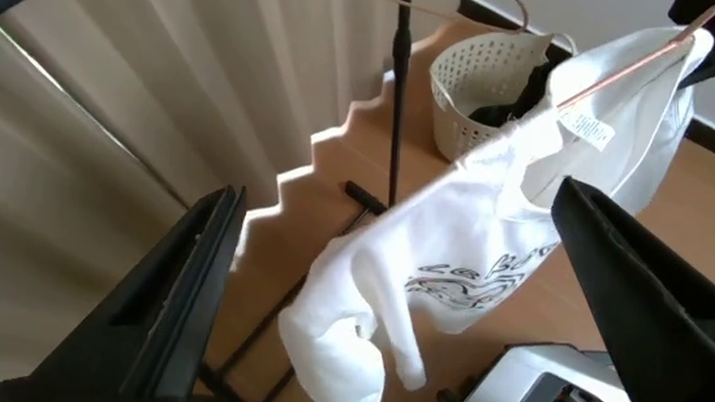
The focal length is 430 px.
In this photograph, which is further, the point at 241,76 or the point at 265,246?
the point at 265,246

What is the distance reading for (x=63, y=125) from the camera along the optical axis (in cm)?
70.3

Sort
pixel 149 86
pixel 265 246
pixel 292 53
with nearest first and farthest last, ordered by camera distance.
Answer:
pixel 149 86 → pixel 292 53 → pixel 265 246

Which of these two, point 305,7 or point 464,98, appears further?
point 464,98

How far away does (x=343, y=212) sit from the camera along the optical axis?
1.462 metres

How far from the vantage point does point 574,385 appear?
3.247ft

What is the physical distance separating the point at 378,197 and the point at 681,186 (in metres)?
1.085

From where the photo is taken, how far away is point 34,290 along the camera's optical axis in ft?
2.766

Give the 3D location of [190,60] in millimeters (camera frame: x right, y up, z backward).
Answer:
(-318, 269, -820)

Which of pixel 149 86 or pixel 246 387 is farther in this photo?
pixel 246 387

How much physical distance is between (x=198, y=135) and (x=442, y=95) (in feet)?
2.351

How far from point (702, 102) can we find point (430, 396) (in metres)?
1.369

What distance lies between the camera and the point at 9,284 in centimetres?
78.7

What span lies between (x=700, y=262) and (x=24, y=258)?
1.833 metres

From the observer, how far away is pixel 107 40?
67.6cm

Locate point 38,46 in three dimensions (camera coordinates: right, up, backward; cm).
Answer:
(-44.3, 21.5, -60.0)

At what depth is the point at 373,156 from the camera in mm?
1554

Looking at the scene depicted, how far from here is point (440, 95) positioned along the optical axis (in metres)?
1.295

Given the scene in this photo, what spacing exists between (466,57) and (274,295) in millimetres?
1014

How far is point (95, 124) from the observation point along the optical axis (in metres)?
0.750

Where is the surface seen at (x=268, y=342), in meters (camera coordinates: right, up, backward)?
(-0.271, -0.435, -1.282)

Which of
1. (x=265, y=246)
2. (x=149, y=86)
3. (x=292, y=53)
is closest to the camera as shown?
(x=149, y=86)

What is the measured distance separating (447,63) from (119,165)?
40.20 inches
